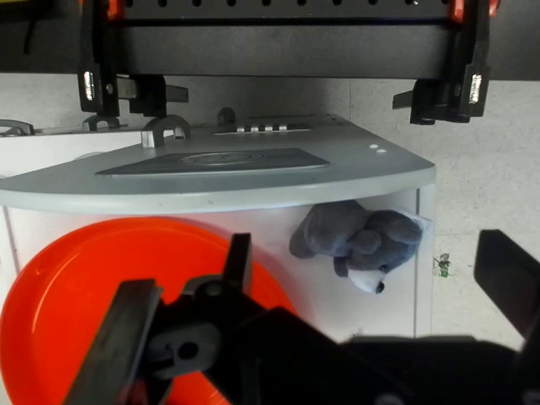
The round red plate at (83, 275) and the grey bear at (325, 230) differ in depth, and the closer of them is the grey bear.
